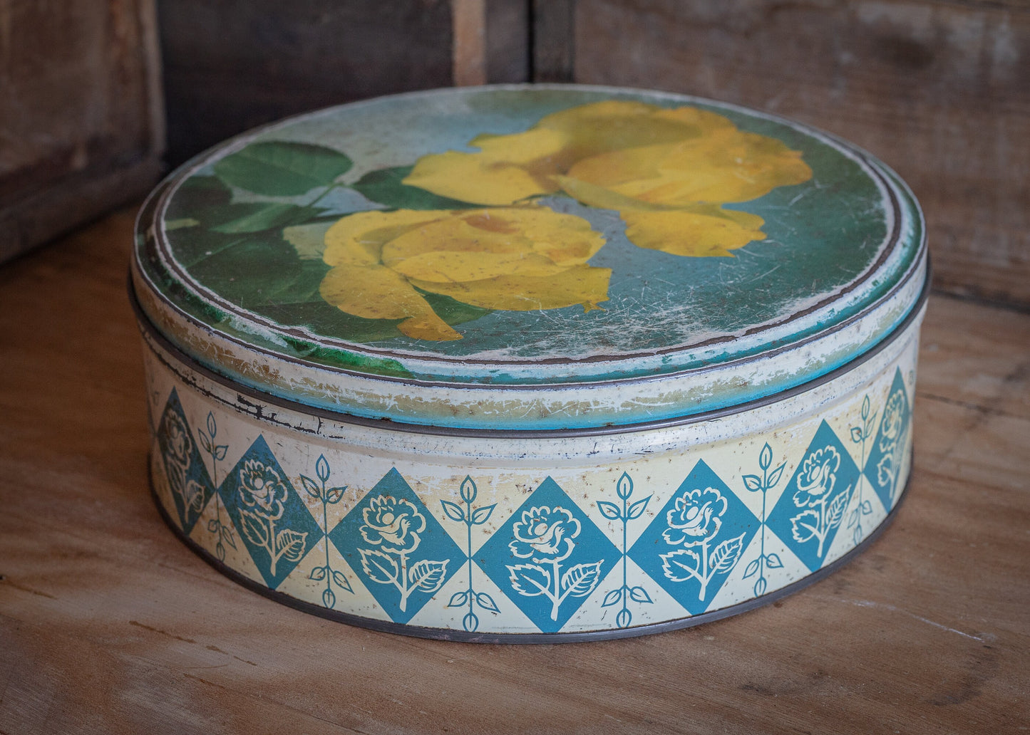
What's the camera depth reading for the round tin near x=532, y=357?
A: 0.301 meters
B: 1.722 meters
C: 0.963 meters
D: 0.538 meters
=> D
I want to know how far the surface at x=663, y=525 is from the camera.
A: 1.599 meters
B: 0.551 meters
C: 1.121 meters
D: 0.786 meters
=> B
How far away from the viewer does the tin lid sit?
A: 0.999 meters
B: 0.357 meters
C: 0.597 meters
D: 1.671 meters
=> C
